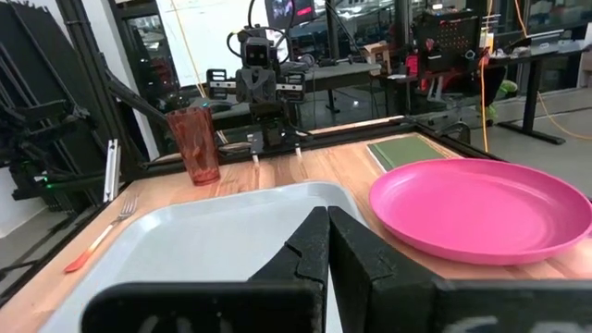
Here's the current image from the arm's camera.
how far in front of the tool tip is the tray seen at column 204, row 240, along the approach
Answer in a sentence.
The along-axis distance from the fingertips to the tray seen at column 204, row 240 works out to 274 millimetres.
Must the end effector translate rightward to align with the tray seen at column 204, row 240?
Nope.
